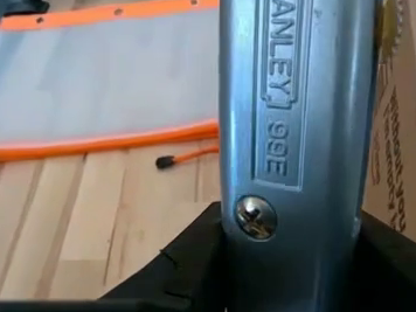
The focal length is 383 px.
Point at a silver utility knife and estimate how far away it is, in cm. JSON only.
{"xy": [290, 118], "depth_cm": 7.2}
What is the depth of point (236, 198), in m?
0.079
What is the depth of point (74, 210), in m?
0.370
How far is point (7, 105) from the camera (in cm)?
44.2
